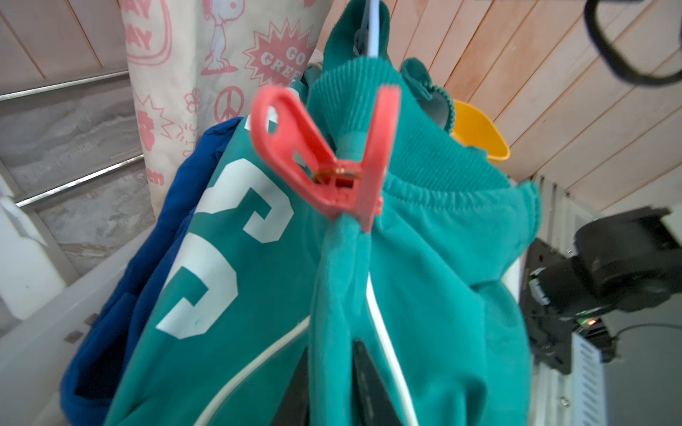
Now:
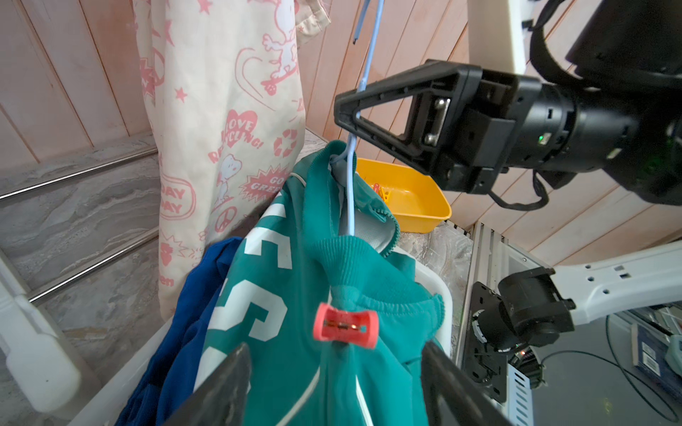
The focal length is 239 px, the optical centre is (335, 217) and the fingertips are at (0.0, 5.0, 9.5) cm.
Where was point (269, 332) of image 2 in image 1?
[270, 233]
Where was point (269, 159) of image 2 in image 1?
[285, 4]
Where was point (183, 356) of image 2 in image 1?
[166, 258]
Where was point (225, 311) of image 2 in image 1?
[216, 192]
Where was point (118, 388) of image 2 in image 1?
[89, 291]
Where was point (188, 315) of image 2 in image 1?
[177, 216]
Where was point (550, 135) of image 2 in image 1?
out of view
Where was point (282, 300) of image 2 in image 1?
[289, 202]
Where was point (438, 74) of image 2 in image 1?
out of view
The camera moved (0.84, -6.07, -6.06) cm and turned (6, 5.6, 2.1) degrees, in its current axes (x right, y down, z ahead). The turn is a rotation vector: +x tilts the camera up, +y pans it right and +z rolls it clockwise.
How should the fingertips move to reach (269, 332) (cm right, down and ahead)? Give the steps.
Match in image 1: (270, 233)
Lens distortion: small, but non-square pixels can throw off triangulation
Depth ≈ 17.8 cm
Right of the camera ≈ -4.9 cm
Down from the camera ≈ 8.0 cm
Offset = (right, down, depth) − fingertips = (-4.9, 8.0, 17.8) − (0.0, 5.0, 9.5) = (-4.9, 3.0, 8.3) cm
Would closing now pinch that exact spot? no
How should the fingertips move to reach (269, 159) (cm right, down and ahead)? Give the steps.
Match in image 1: (285, 4)
Lens distortion: small
With the camera's turn undone = (285, 4) rotated by (-6, -5.6, -2.1) degrees = (258, 43)
Shift in y = 43 − 159 = -116 px
Pixels from centre = 43 − 217 = -174 px
Depth = (focal length × move down − pixels from centre × move ahead) ÷ shift = (239 × (-6.07) − (-174) × (-6.06)) ÷ (-116) = (-1450.73 − 1054.44) ÷ (-116) = -2505.17 ÷ (-116) = 21.6 cm
Right of the camera ≈ -5.9 cm
Down from the camera ≈ -4.9 cm
Offset = (right, down, depth) − fingertips = (-5.9, -4.9, 21.6) − (0.0, 5.0, 9.5) = (-5.9, -9.9, 12.1) cm
Would closing now pinch that exact spot? no
